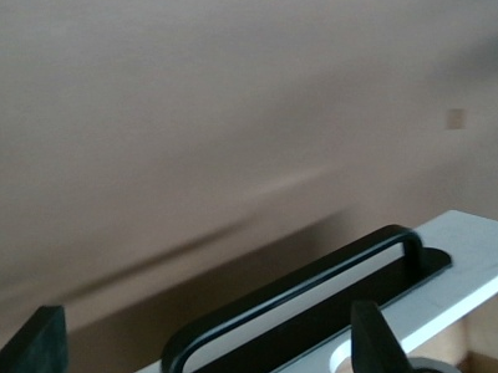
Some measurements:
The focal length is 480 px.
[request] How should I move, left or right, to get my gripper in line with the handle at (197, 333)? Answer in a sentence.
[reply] With respect to the fingers, the handle at (197, 333) is located on the left.
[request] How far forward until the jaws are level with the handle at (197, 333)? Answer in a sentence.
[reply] The remaining forward travel before the fingers are even with the handle at (197, 333) is 0.062 m.
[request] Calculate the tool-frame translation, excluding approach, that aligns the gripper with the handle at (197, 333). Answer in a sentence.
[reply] To line the gripper up with the handle at (197, 333) in its own frame, it should move 0.011 m left and 0.040 m down.
